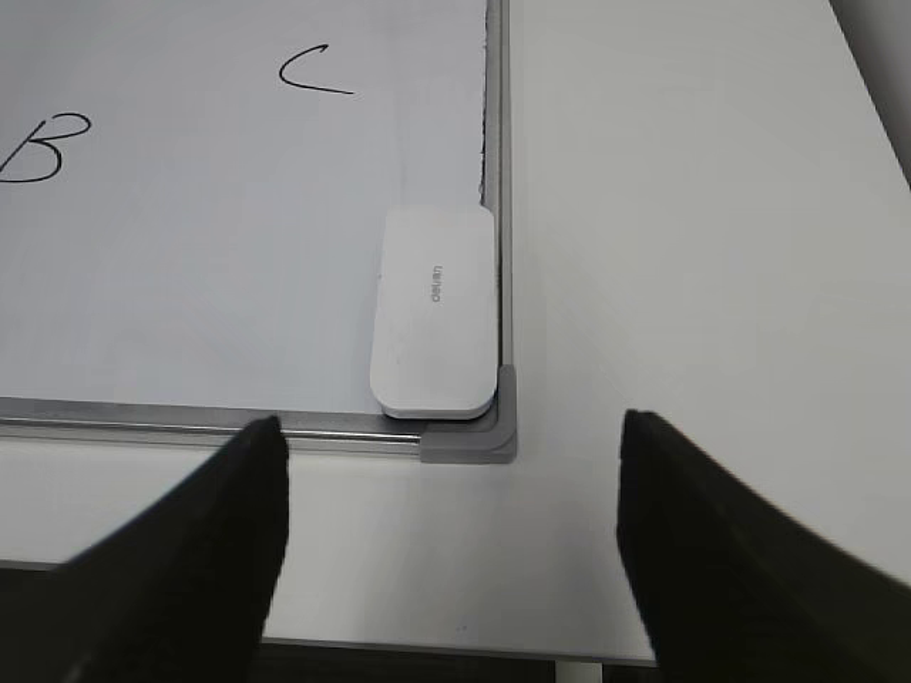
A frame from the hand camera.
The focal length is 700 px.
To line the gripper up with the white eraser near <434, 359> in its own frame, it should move 0.5 cm to the left and 8.2 cm down.
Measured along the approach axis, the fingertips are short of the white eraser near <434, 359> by 19.2 cm.
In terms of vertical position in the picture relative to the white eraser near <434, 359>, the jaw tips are further down.
